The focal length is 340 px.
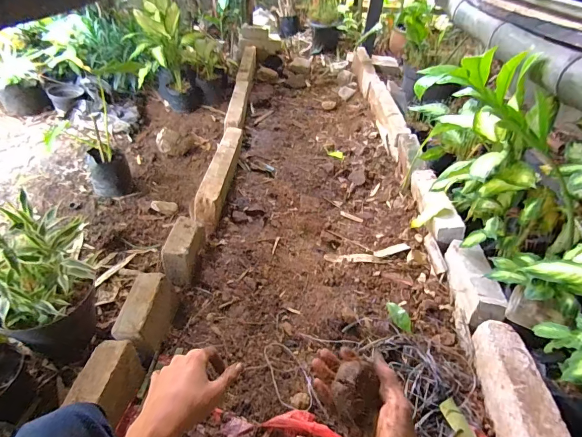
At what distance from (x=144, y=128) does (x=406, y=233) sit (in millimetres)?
1373

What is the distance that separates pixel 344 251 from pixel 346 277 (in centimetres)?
11.5

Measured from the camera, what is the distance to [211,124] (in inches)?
74.71

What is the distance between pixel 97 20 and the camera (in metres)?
1.815

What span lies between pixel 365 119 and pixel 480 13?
1.034m

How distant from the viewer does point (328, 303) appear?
101.6cm

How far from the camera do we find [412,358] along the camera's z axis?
0.884m

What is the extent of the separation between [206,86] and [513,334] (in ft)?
6.161

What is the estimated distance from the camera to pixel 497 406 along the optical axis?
0.754 m

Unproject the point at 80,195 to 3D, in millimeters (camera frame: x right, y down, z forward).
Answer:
(-812, -87, 1274)

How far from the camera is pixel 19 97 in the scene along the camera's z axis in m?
1.640

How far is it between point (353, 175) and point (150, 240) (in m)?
0.883

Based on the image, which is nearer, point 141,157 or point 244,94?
point 141,157

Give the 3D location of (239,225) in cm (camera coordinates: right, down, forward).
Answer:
(-18.7, 2.4, 123.5)

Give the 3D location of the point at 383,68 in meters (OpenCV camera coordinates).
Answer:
(0.632, -1.037, 2.443)

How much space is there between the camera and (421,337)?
0.917 metres

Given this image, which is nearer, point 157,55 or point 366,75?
point 157,55

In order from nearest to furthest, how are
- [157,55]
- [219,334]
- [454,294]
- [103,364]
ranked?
1. [103,364]
2. [219,334]
3. [454,294]
4. [157,55]

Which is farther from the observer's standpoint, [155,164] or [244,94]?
[244,94]

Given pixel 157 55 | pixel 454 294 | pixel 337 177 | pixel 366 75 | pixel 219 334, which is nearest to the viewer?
pixel 219 334

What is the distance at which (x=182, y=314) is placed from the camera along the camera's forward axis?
90.9 cm

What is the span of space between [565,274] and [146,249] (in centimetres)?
107.4

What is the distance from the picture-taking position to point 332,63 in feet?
7.939
